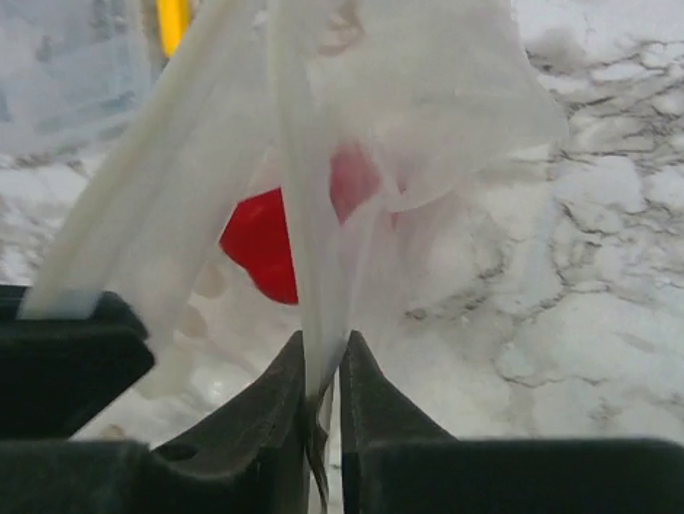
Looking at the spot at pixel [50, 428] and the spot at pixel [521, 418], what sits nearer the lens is the spot at pixel [50, 428].
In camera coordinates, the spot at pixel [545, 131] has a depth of 30.3 cm.
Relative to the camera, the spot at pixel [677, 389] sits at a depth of 28.1 cm.
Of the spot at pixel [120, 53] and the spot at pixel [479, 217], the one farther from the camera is the spot at pixel [120, 53].
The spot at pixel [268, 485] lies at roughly 7.8 cm from the camera.
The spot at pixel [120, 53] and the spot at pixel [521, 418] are 33.1 cm apart.
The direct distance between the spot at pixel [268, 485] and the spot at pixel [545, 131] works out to 27.3 cm.
